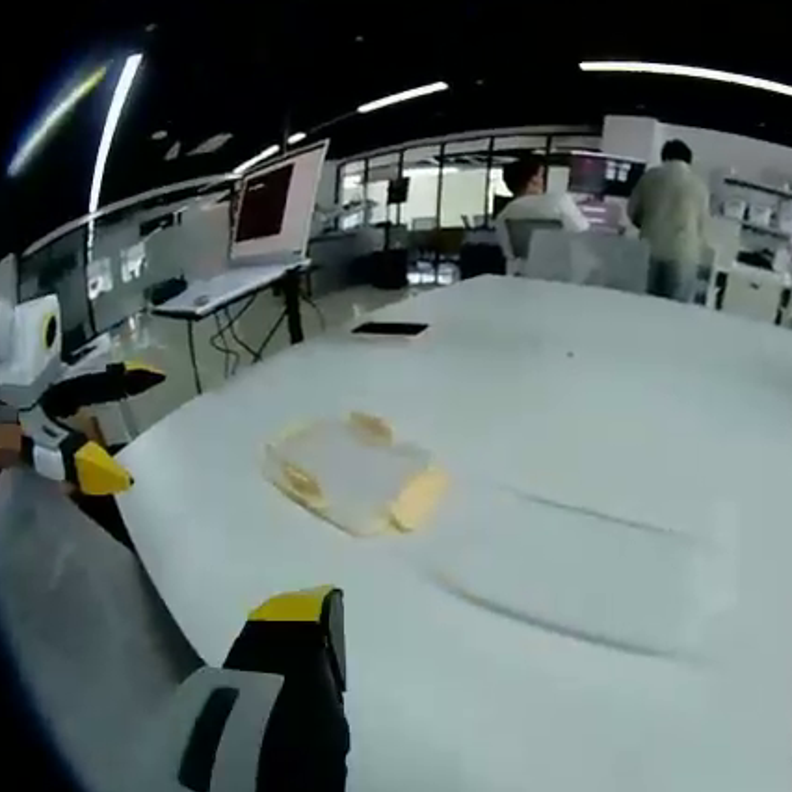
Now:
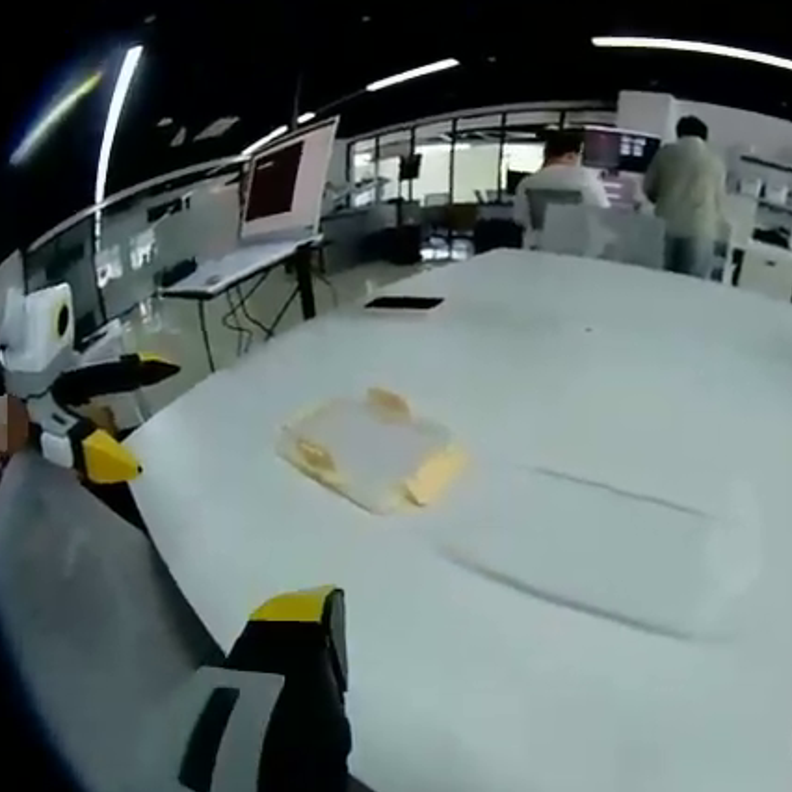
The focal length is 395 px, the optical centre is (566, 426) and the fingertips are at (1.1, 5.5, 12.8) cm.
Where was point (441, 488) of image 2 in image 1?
[425, 513]
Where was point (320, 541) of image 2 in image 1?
[305, 563]
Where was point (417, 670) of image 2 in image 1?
[405, 689]
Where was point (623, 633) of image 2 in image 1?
[610, 655]
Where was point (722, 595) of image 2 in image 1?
[705, 615]
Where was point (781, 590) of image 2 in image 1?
[764, 607]
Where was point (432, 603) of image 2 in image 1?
[417, 625]
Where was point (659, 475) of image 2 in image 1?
[640, 498]
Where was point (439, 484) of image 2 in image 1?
[423, 508]
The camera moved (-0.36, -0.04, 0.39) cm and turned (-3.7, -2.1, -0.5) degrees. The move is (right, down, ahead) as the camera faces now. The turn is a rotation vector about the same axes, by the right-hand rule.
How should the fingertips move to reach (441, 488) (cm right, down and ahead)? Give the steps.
Match in image 1: (425, 513)
Lens distortion: small
With the camera's turn undone = (425, 513) rotated by (3.7, 2.1, 0.5) degrees = (442, 485)
Shift in y = 485 - 488 = -3 px, too small to triangulate
Depth by eye: about 29.4 cm
Right of the camera: about -9.7 cm
Down from the camera: about 4.8 cm
From the fingertips = (right, down, depth) - fingertips = (-9.7, 4.8, 29.4) - (1.1, 5.5, 12.8) = (-10.8, -0.7, 16.6) cm
Between the fingers? no
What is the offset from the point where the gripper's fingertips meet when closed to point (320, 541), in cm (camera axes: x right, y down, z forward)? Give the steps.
Match in image 1: (305, 563)
Lens distortion: too large to triangulate
Depth by eye: about 23.6 cm
Right of the camera: about -17.7 cm
Down from the camera: about 8.3 cm
From the fingertips = (right, down, depth) - fingertips = (-17.7, 8.3, 23.6) - (1.1, 5.5, 12.8) = (-18.8, 2.8, 10.8) cm
Between the fingers? no
